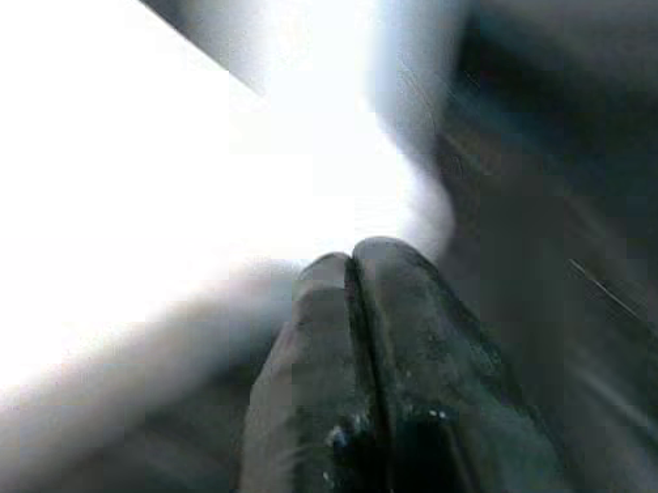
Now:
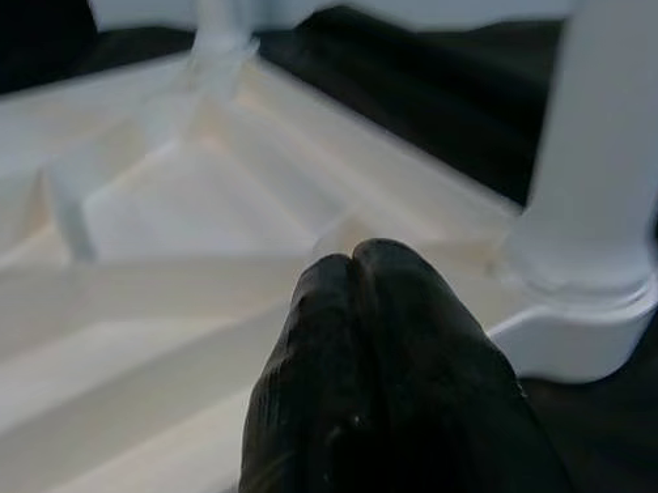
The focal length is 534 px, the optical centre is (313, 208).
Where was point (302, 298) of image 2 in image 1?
on the gripper
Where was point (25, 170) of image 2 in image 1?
out of view
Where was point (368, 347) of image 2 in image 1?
on the gripper
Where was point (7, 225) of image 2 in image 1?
out of view
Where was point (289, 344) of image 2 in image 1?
on the gripper
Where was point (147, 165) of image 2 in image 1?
out of view
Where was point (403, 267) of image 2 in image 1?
on the gripper
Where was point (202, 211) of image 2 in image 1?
out of view
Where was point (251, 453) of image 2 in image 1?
on the gripper
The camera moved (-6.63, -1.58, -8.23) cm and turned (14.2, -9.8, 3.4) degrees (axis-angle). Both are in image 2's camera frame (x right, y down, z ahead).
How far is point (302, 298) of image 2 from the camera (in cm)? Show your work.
In image 1: it moves with the camera, so can't triangulate
Depth by eye ≈ 8.1 cm
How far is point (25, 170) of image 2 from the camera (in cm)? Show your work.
In image 1: out of view, so can't triangulate
Depth by eye ≈ 28.6 cm
